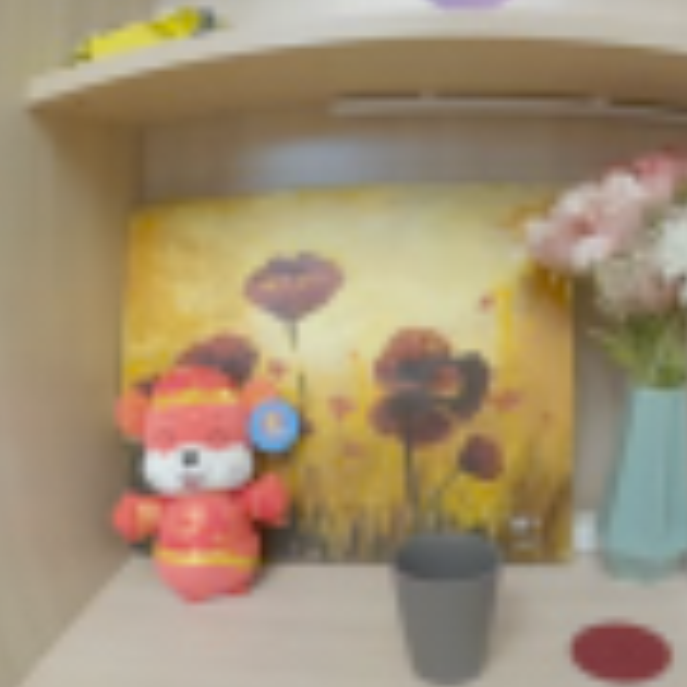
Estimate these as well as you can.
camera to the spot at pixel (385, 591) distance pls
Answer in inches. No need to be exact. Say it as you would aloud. twenty-five inches
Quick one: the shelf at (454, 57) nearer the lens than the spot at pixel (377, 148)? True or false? true
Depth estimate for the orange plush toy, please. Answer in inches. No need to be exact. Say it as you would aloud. twenty-four inches
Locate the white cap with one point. not in this picture
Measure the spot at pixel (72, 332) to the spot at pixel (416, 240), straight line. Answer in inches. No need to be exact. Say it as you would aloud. fourteen inches
